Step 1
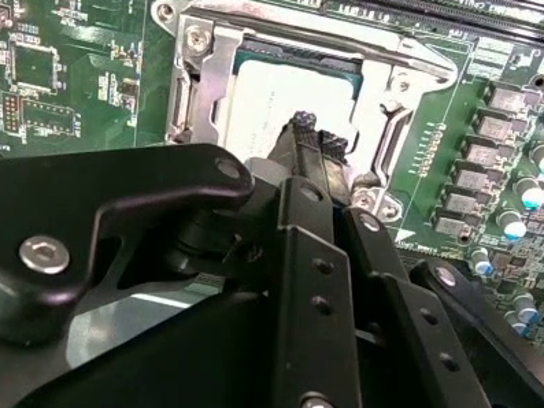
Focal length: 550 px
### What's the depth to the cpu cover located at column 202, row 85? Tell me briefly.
Estimated at 7.2 inches.

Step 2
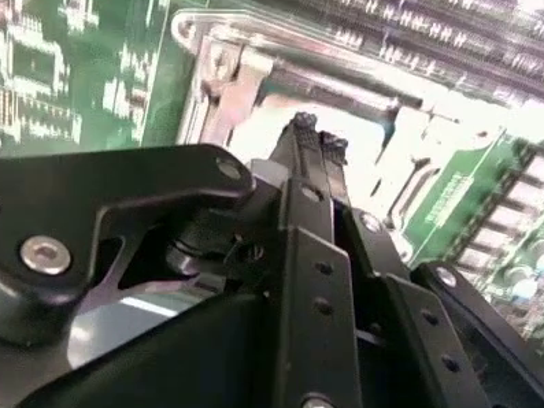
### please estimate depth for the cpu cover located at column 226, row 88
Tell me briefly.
It's about 6.4 inches away.

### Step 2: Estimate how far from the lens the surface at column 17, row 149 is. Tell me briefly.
Roughly 7.6 inches.

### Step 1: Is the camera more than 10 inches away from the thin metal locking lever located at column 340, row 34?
No.

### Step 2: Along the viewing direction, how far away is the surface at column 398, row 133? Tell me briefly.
I'd estimate 6.5 inches.

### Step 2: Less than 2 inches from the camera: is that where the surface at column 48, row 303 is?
No.

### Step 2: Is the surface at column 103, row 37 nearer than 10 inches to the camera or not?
Yes.

